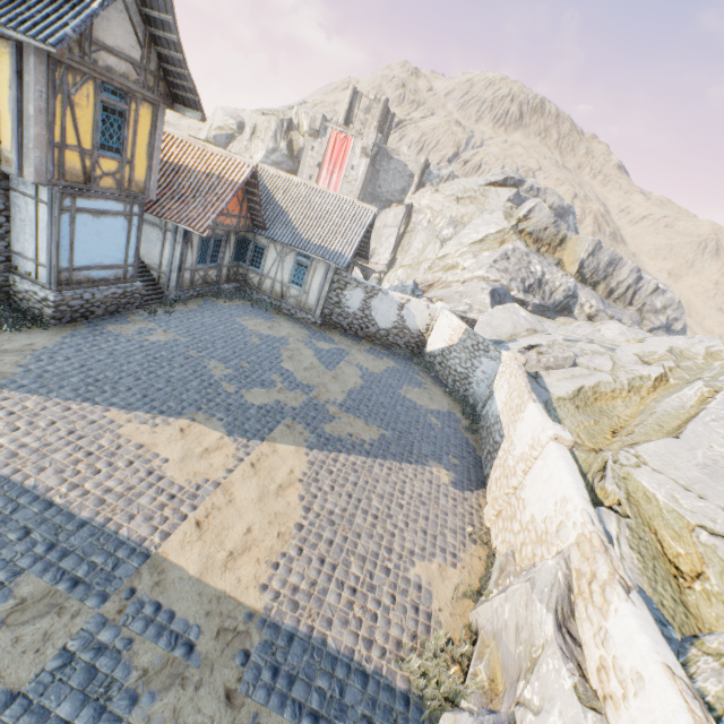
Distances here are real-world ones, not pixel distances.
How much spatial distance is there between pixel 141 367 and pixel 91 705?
8.17m

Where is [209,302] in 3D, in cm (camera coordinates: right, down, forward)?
(-713, -278, 1697)

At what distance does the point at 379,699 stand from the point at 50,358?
10.9m

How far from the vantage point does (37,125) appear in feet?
29.0

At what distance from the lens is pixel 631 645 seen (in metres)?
4.37

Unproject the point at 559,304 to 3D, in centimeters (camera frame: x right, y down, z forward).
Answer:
(1658, -480, 3041)

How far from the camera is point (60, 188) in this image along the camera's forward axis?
9773 mm

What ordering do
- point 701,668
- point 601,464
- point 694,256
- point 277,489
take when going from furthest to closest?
point 694,256, point 601,464, point 277,489, point 701,668

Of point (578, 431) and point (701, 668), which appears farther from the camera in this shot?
point (578, 431)

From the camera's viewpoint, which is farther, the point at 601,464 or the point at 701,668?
the point at 601,464

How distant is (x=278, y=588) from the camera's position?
6367 mm

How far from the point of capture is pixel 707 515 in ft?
25.5

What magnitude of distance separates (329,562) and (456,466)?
19.6 ft

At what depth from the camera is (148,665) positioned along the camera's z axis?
4.87 metres

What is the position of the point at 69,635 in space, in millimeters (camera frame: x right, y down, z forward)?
(-3929, 3670, 4863)

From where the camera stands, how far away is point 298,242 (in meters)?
18.0

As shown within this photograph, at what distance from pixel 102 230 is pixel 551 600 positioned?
14.8 m

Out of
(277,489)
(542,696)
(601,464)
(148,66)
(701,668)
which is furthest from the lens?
(148,66)

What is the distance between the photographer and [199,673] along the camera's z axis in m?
4.98

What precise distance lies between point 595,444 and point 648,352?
9.51m

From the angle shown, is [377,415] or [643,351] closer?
[377,415]

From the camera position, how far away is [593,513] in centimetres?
650

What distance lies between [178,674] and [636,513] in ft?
30.8
